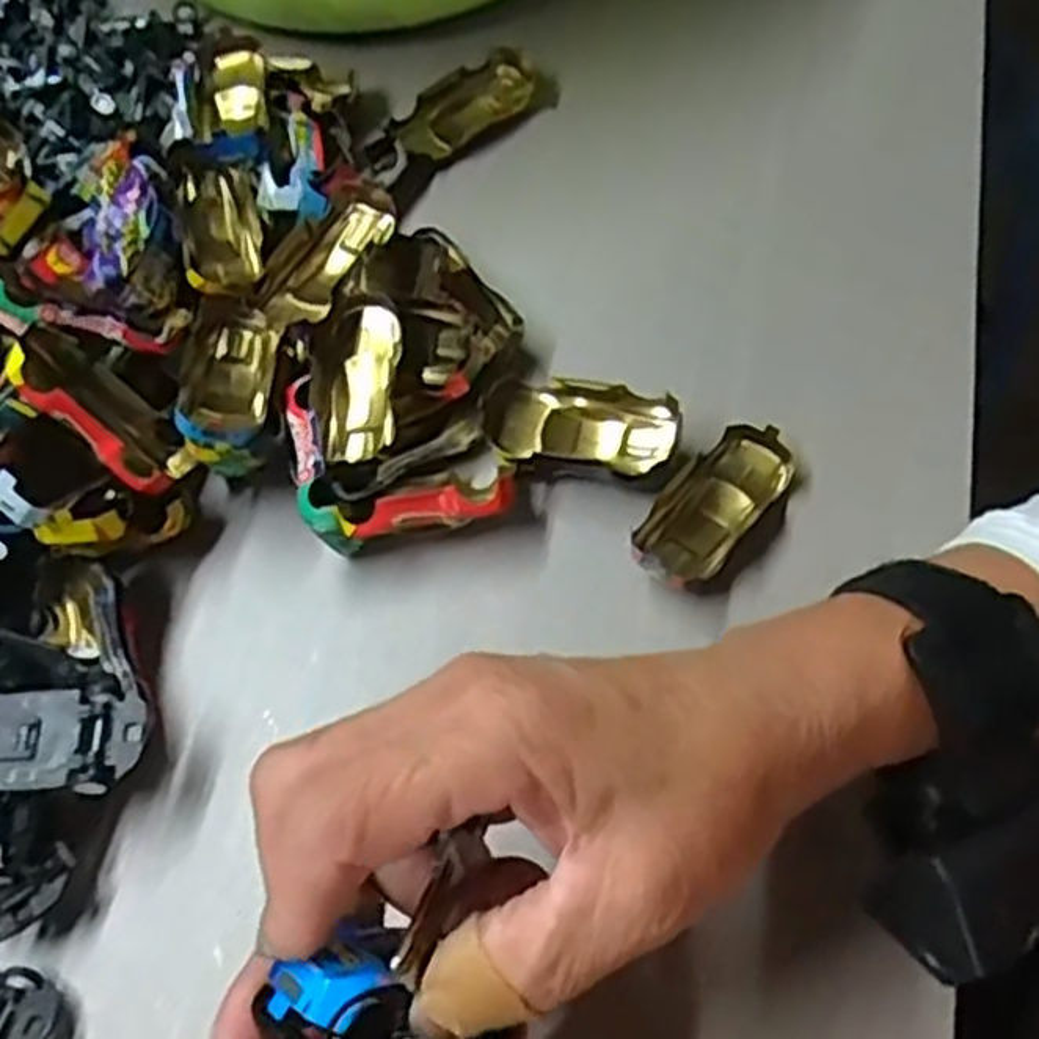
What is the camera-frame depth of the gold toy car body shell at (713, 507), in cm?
35.7
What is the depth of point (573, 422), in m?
0.359
